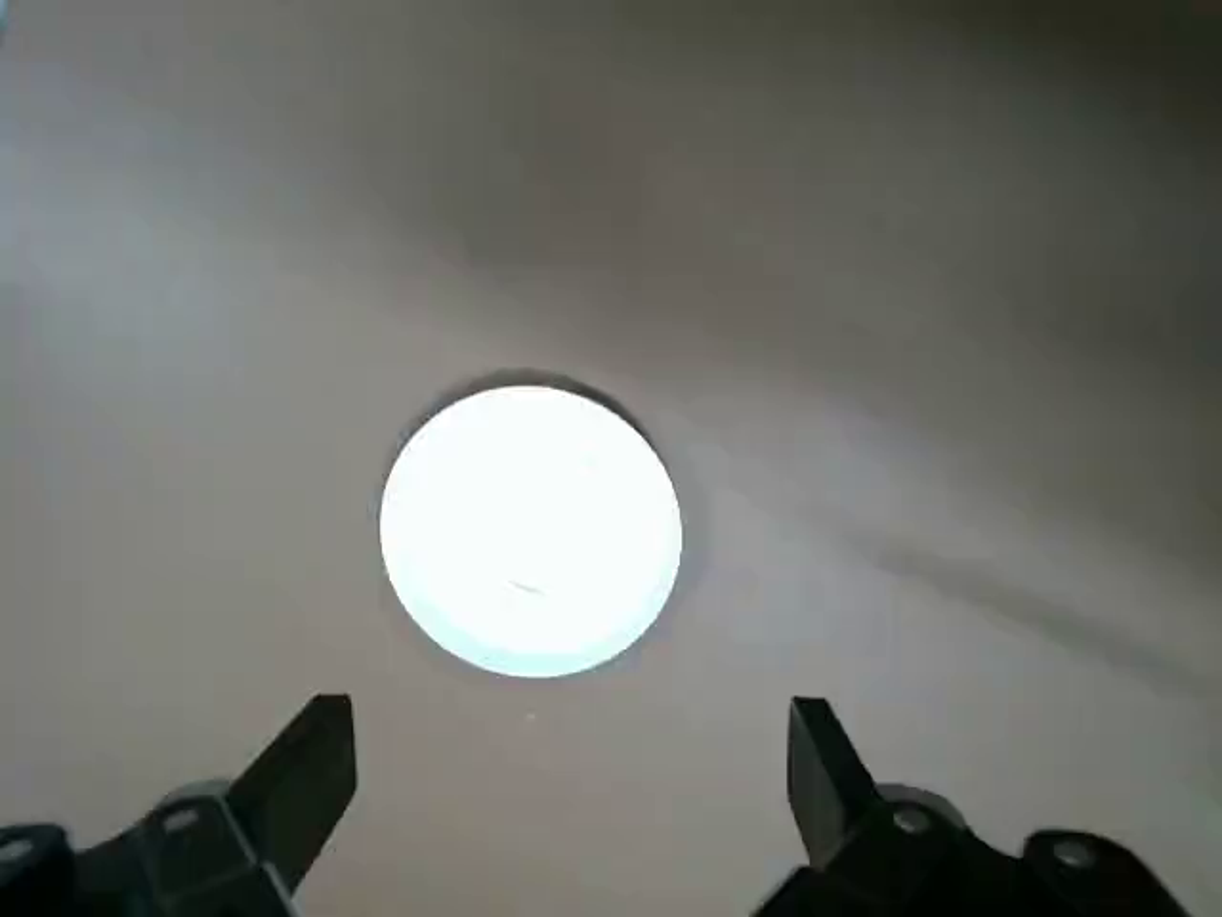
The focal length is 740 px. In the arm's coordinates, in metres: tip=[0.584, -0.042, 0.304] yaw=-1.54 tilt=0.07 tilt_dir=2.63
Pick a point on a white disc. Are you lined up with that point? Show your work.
White disc: pixel (531, 526)
Where the gripper would land: (626, 461)
Offset right in the image ≈ -0.059 m
Offset up in the image ≈ -0.041 m
Image right, in the arm's axes = (cos(yaw), sin(yaw)) = (cos(-1.54), sin(-1.54)) = (0.031, -1.000)
Image up, in the arm's axes = (-sin(yaw), cos(yaw)) = (1.000, 0.031)
Move = offset right × image right + offset up × image up = -0.059 × (0.031, -1.000) + (-0.041) × (1.000, 0.031) = (-0.043, 0.058) m
New position = tip + move = (0.584, -0.042) + (-0.043, 0.058) = (0.541, 0.016) m
Distance to move = √((-0.043)² + 0.058²) = 0.072 m
Lined up (within 0.02 m)? 0.072 ≥ 0.02, so no
